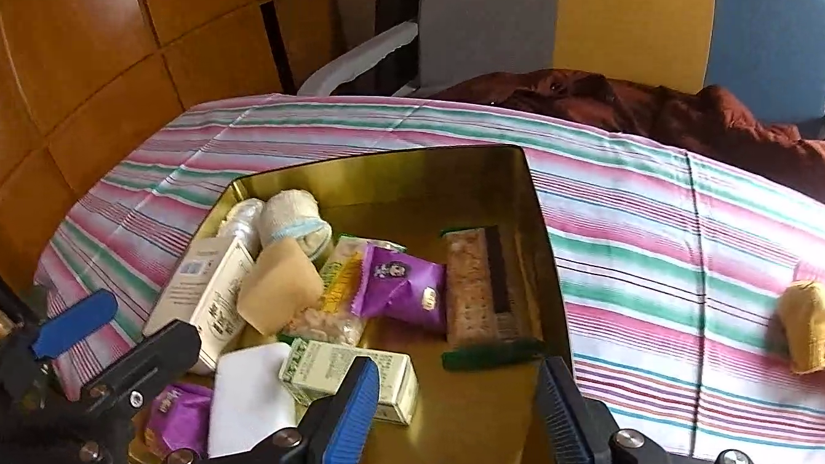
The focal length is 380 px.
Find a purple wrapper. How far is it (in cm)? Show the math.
Pixel: (398, 285)
Edges: (361, 279), (443, 300)
Size in pixels = sqrt((443 - 361)^2 + (300 - 279)^2) = 85 px
Physical size ≈ 5.5 cm
Distance = focal length * physical size / size in pixels = 380 * 5.5 / 85 = 24.6 cm
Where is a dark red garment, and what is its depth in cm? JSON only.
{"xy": [710, 124], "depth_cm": 55.6}
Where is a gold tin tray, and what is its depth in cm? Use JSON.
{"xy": [398, 196], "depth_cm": 33.8}
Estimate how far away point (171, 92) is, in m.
0.709
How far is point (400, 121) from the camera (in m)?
0.452
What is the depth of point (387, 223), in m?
0.324
